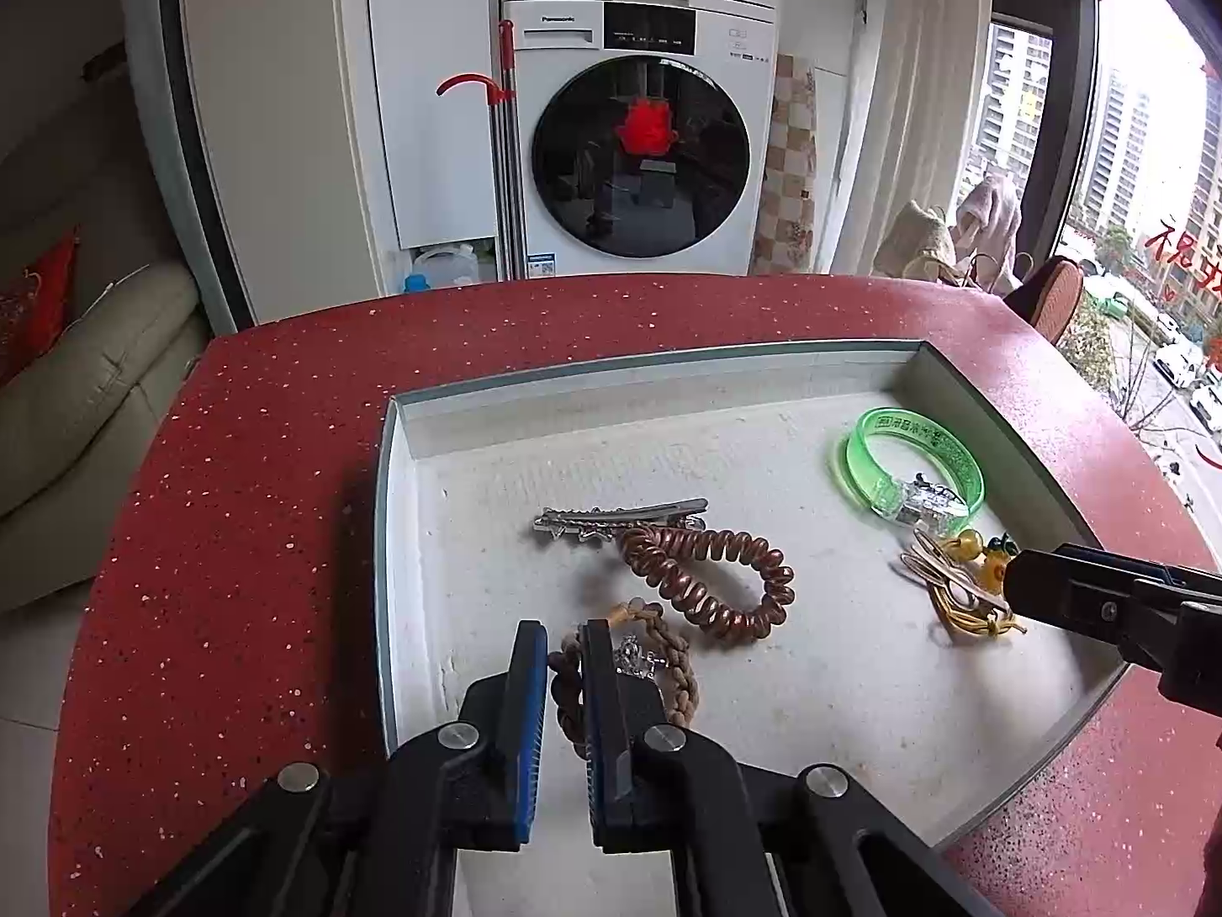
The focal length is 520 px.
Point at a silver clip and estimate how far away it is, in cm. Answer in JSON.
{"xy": [620, 516], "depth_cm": 18.9}
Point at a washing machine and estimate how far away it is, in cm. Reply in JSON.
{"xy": [636, 147], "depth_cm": 92.0}
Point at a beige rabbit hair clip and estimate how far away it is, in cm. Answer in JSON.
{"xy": [938, 562], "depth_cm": 17.2}
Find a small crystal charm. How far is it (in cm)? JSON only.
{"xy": [633, 655], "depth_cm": 15.3}
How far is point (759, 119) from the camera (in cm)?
88.3
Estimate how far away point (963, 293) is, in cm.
38.0
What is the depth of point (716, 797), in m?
0.064
